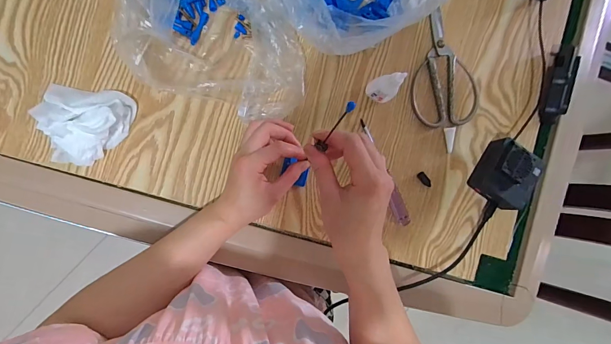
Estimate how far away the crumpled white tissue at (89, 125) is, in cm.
38.2
